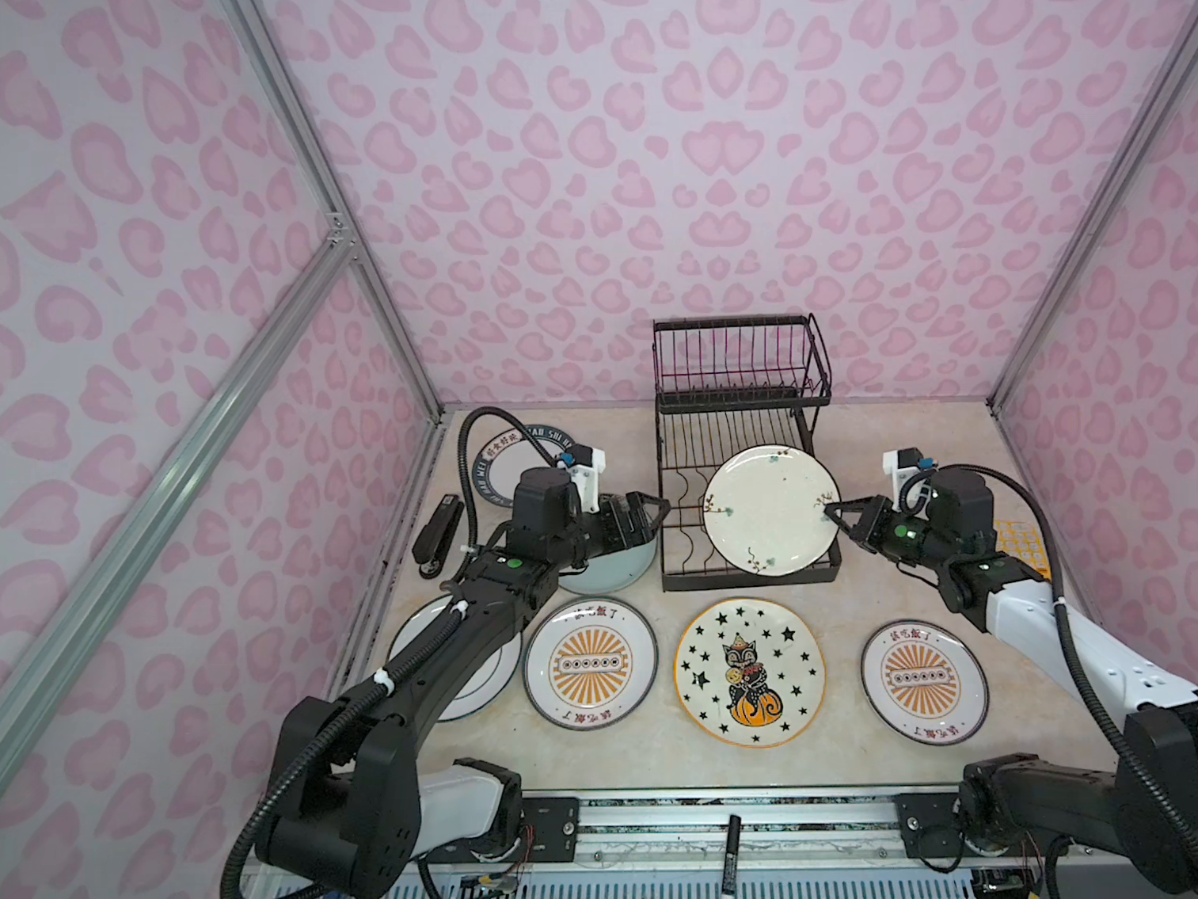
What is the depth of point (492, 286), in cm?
105.6
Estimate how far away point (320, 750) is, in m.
0.396
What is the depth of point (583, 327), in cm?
112.6
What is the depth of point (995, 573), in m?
0.626
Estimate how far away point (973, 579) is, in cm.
62.4
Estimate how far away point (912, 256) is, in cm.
101.6
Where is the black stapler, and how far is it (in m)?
(431, 549), 0.969 m
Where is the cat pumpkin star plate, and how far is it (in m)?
(750, 672), 0.873 m
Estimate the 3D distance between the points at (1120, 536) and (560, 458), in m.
0.885
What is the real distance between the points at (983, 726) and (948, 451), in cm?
51.6
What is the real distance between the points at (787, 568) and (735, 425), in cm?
40.7
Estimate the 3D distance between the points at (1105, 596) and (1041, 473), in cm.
25.8
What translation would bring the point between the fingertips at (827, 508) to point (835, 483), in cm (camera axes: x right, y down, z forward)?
1.4, -3.6, 0.8
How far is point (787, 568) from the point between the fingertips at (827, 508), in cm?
10.4
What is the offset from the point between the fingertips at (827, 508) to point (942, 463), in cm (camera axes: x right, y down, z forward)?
13.4, -6.5, -7.2
